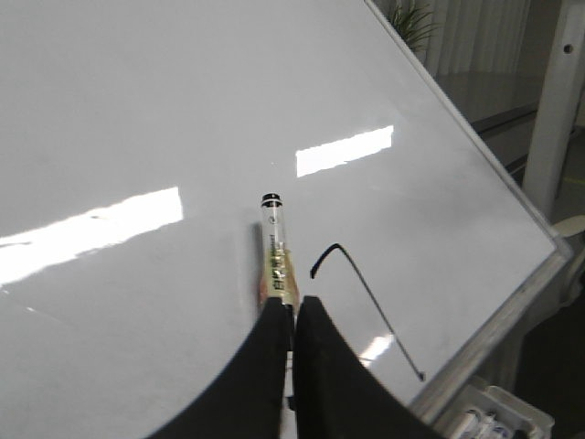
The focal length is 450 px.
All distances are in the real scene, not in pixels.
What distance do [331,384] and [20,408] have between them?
0.22 meters

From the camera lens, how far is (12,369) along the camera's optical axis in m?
0.23

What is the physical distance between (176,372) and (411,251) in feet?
0.76

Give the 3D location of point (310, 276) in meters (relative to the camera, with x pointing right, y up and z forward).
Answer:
(0.013, -0.057, 0.343)

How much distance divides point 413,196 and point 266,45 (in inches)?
8.23

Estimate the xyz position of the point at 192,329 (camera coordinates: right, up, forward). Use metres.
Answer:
(-0.063, -0.080, 0.283)

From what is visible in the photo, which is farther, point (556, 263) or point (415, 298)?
point (556, 263)

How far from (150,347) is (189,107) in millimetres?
187

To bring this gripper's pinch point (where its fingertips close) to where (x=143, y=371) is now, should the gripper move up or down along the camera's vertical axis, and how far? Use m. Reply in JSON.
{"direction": "down", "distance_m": 0.064}

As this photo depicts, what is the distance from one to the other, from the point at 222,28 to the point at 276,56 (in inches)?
2.26

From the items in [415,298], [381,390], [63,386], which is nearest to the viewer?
[381,390]

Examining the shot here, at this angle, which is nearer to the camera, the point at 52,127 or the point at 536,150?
the point at 52,127

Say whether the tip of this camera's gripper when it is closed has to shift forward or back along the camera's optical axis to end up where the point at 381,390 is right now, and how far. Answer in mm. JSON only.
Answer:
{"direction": "back", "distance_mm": 42}

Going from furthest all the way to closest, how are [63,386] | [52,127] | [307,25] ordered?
[307,25], [52,127], [63,386]

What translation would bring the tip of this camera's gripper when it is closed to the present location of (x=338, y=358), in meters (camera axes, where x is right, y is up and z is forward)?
(0.009, 0.004, -0.033)

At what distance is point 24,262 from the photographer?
0.26 metres

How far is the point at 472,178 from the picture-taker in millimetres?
516

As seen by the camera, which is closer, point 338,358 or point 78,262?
point 338,358

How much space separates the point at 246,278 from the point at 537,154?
1.355ft

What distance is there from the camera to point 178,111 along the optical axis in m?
0.35

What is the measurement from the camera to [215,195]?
336 millimetres

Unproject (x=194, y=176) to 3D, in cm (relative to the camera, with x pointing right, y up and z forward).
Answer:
(-7.4, 1.9, 33.5)

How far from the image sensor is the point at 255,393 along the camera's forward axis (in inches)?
2.81

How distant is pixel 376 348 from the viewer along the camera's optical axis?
1.117ft

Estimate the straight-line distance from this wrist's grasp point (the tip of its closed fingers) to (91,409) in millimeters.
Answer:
179

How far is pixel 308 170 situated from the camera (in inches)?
15.53

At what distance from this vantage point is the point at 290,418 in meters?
0.28
